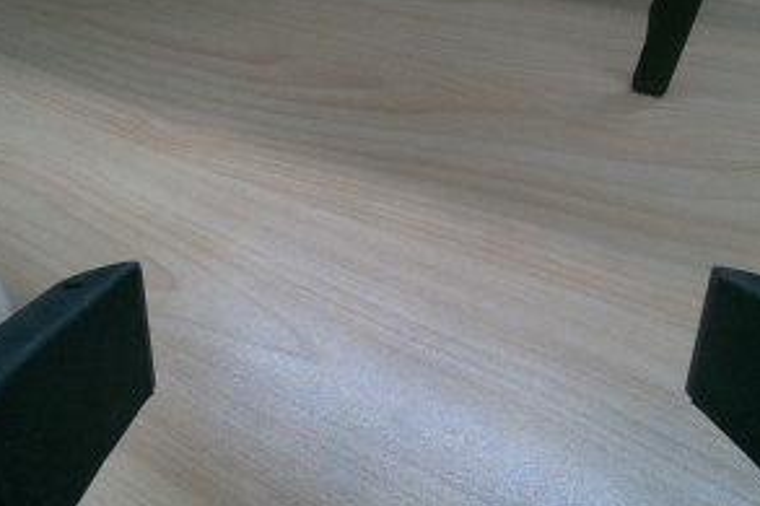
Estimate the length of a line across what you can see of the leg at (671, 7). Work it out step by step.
Actual size ≈ 1.8 cm
Endpoints: (652, 1), (696, 16)
Size in pixels = √((696 - 652)² + (16 - 1)²) = 46 px
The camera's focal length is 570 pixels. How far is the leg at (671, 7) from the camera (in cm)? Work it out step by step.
Depth = focal length × actual size / size in pixels = 570 × 1.8 / 46 = 22.3 cm
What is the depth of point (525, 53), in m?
0.281
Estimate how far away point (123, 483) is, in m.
0.131
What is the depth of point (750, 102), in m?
0.243
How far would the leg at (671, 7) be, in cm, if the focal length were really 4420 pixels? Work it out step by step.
Depth = focal length × actual size / size in pixels = 4420 × 1.8 / 46 = 173.0 cm
